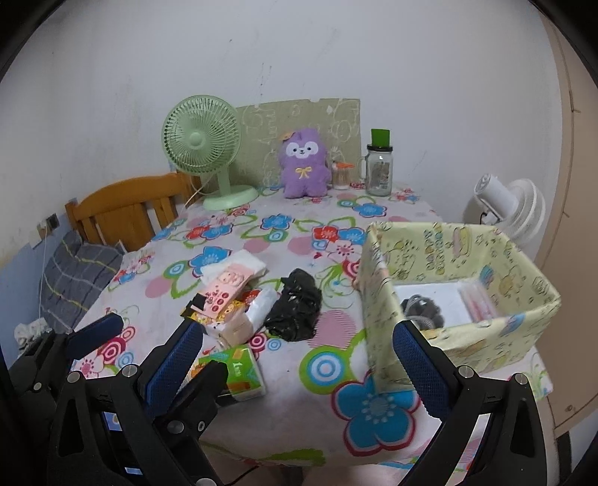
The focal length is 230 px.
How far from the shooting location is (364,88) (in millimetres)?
541

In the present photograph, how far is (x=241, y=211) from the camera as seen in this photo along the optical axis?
1.897 feet

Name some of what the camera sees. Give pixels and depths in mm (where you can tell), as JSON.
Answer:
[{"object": "black plastic bag", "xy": [295, 305], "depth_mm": 245}, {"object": "pink packet", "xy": [224, 288], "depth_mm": 275}, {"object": "yellow fabric box", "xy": [460, 258], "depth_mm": 246}, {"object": "dark scrunchie", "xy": [422, 307], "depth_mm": 208}, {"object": "green tissue pack", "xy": [233, 372]}]

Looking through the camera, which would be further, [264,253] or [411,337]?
[264,253]

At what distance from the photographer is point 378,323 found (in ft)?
0.57

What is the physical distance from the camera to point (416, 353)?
3.24 inches

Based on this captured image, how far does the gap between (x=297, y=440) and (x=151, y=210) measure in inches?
37.81

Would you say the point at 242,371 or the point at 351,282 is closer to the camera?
the point at 242,371

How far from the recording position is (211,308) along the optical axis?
0.826ft

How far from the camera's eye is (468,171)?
0.63 m

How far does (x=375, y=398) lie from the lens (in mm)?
173

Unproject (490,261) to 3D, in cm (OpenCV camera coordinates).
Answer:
(25.8, 0.7, 22.9)

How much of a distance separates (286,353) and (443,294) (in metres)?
0.21

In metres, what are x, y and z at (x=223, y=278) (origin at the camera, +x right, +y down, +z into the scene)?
(-0.096, 0.029, 0.288)

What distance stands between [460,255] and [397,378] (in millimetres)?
191

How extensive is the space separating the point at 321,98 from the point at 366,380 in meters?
0.71

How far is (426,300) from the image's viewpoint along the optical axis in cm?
21.8

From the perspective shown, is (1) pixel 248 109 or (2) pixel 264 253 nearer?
(2) pixel 264 253
